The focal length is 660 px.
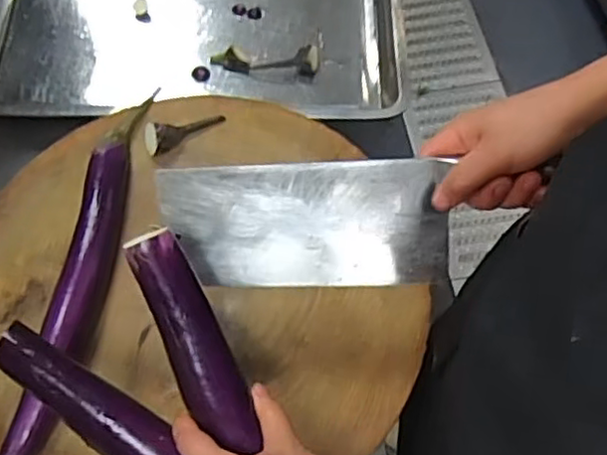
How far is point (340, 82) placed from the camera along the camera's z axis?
0.907m

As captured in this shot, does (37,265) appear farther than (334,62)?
No

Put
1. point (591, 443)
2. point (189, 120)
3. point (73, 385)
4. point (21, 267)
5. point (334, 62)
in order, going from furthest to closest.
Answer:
point (334, 62)
point (189, 120)
point (21, 267)
point (73, 385)
point (591, 443)

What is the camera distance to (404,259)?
20.63 inches

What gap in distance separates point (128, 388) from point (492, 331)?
1.371ft

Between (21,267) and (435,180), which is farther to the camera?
(21,267)

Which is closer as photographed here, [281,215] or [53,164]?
[281,215]

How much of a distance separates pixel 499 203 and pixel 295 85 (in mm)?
464

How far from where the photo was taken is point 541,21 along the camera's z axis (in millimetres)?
2009

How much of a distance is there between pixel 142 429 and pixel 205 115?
0.392m

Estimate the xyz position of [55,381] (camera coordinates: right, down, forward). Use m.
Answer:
(-0.181, 0.113, 0.472)

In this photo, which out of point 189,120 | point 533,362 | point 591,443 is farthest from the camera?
point 189,120

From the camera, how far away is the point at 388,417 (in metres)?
0.594

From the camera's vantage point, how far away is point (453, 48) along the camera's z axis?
202.0cm

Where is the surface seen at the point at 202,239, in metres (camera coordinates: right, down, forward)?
(-0.082, 0.010, 0.531)

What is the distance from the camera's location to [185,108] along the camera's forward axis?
0.760 m

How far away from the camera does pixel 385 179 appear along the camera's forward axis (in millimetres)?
509

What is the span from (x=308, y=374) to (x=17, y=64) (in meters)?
0.595

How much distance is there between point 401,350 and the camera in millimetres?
631

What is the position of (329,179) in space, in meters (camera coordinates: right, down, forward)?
(0.020, -0.037, 0.514)

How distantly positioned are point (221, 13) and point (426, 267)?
58.1 cm

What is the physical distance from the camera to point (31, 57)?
0.904 metres

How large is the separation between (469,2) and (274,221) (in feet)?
5.933
